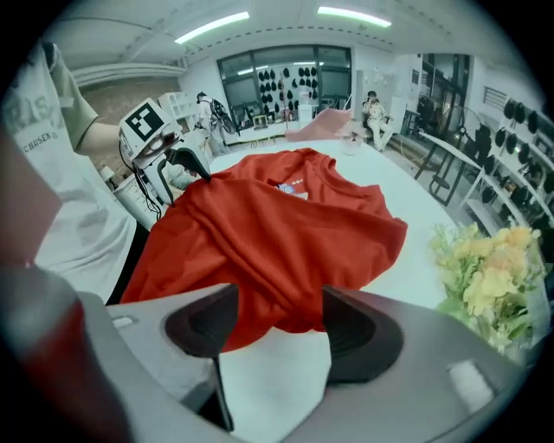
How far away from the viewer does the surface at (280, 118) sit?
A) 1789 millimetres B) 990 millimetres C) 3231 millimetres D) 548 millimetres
C) 3231 millimetres
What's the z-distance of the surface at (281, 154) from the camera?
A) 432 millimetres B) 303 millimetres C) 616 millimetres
B) 303 millimetres
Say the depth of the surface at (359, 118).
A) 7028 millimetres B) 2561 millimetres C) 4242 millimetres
B) 2561 millimetres
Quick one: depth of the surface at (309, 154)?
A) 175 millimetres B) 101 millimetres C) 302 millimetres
C) 302 millimetres
